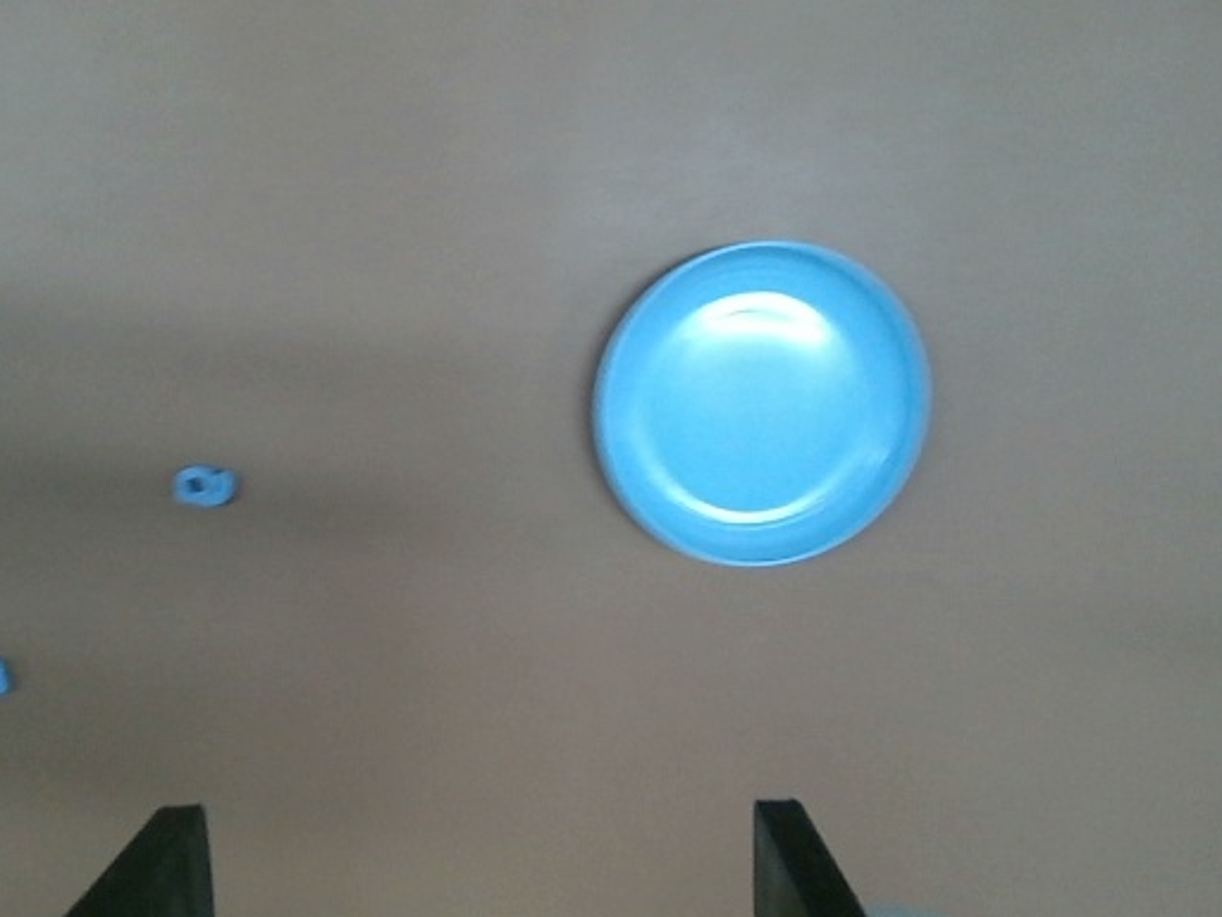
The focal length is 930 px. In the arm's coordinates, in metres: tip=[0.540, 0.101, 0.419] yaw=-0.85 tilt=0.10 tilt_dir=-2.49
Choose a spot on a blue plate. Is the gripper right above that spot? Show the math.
Blue plate: pixel (764, 390)
Spot straight below the gripper: (525, 427)
Error right in the picture ≈ 0.149 m
Error up in the picture ≈ 0.022 m
Picture right, in the arm's axes = (cos(yaw), sin(yaw)) = (cos(-0.85), sin(-0.85)) = (0.660, -0.751)
Picture up, in the arm's axes = (-sin(yaw), cos(yaw)) = (0.751, 0.660)
Move = error right × picture right + error up × picture up = 0.149 × (0.660, -0.751) + 0.022 × (0.751, 0.660) = (0.115, -0.097) m
New position = tip + move = (0.540, 0.101) + (0.115, -0.097) = (0.655, 0.004) m
Distance to move = √(0.115² + (-0.097)²) = 0.150 m
Lined up (within 0.02 m)? 0.150 ≥ 0.02, so no
